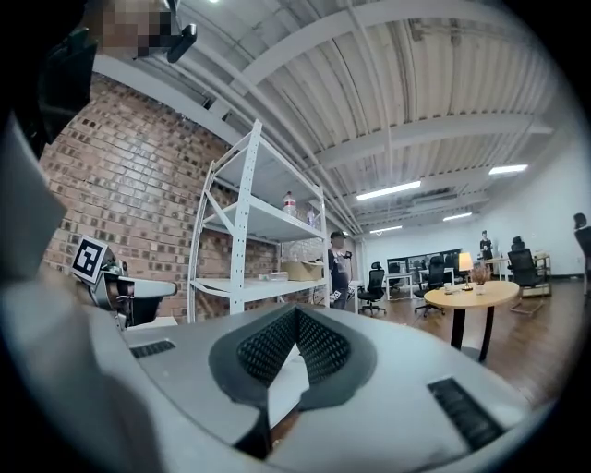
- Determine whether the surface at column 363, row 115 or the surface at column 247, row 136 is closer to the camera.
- The surface at column 247, row 136
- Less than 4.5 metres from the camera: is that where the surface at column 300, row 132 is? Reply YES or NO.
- YES
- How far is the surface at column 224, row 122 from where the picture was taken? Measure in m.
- 1.25 metres
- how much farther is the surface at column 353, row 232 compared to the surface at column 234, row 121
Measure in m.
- 4.05 metres
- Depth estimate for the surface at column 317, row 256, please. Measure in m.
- 2.65 metres
